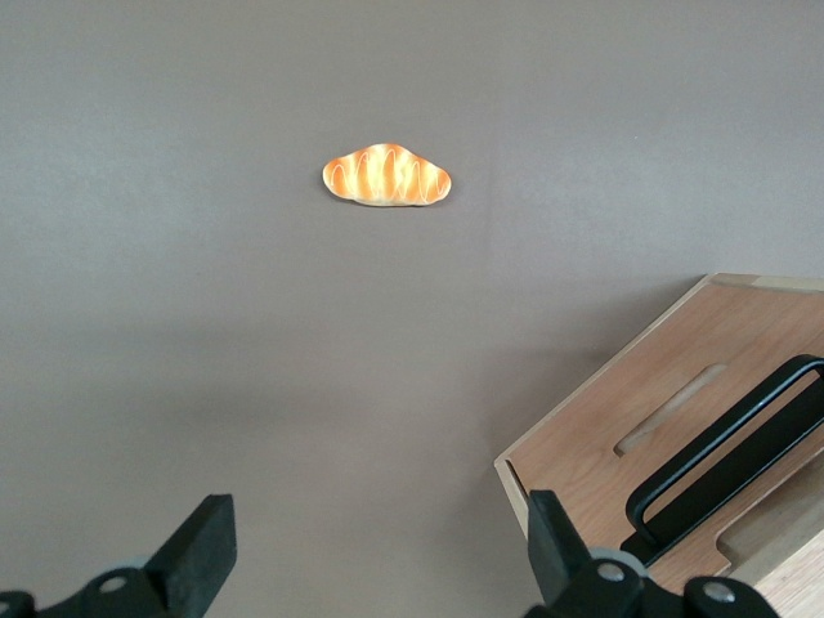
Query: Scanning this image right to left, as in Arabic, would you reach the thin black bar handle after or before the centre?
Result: before
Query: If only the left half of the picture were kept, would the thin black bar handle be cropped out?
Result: yes
